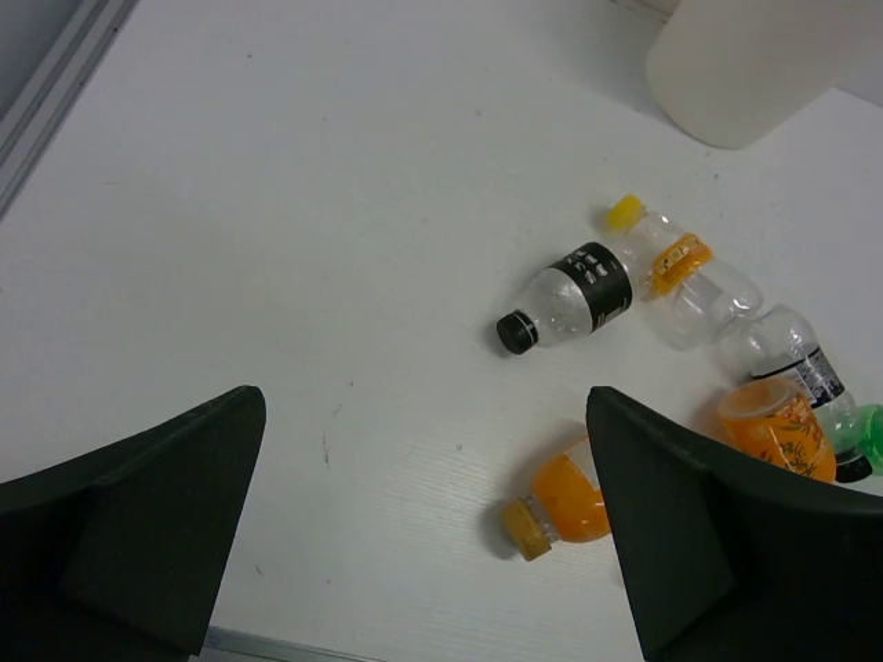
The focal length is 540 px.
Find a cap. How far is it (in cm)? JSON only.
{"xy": [516, 330], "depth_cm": 40.3}
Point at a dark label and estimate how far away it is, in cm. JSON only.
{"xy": [593, 268], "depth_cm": 40.6}
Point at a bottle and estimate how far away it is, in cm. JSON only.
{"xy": [562, 509], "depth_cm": 34.7}
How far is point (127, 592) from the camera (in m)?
0.088
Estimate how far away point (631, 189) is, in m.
0.511
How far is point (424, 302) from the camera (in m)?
0.423
